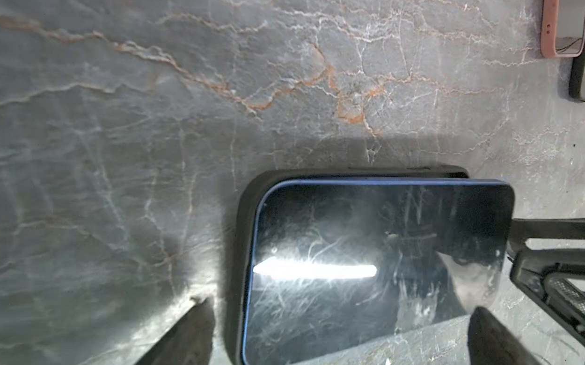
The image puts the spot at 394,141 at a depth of 156 mm.
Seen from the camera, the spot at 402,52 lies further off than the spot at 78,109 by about 52 mm.
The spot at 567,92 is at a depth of 267 mm.
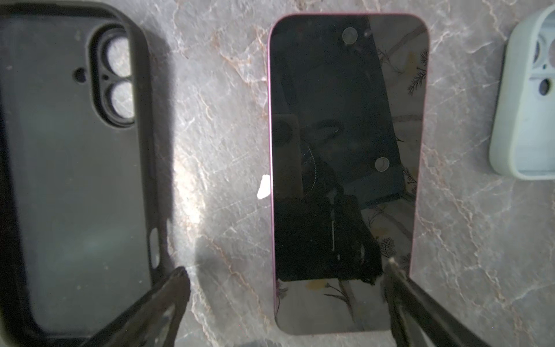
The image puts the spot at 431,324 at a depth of 65 mm.
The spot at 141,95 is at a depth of 83 mm.
